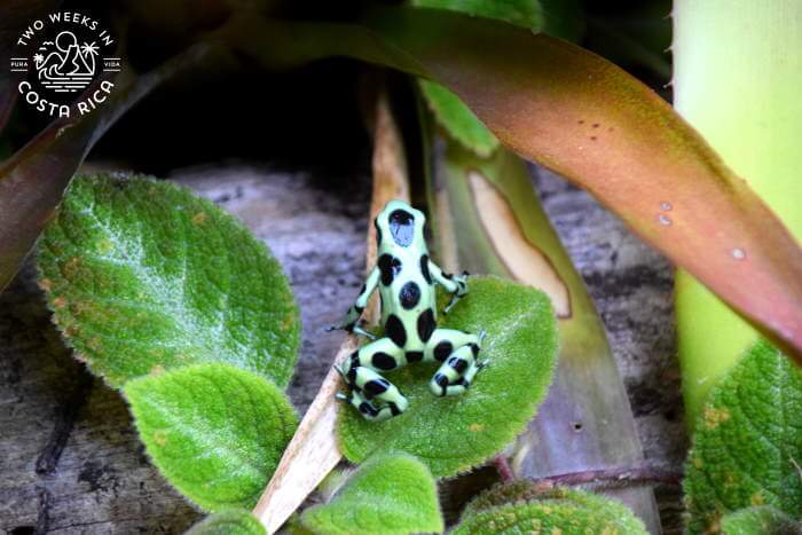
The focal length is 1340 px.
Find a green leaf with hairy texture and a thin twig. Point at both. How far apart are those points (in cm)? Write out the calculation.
Green leaf with hairy texture: at (163, 282), depth ≈ 25.4 cm
Thin twig: at (615, 476), depth ≈ 25.2 cm
Gap across the image ≈ 9.3 cm
Depth gap = 25.4 - 25.2 = 0.2 cm
Distance = sqrt(gap across the image^2 + depth gap^2) = sqrt(9.3^2 + 0.2^2) = 9.3 cm
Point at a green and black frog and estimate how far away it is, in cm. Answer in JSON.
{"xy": [406, 320], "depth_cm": 25.9}
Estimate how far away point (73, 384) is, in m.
0.269
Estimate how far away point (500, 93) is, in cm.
25.1
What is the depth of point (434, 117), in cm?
29.7
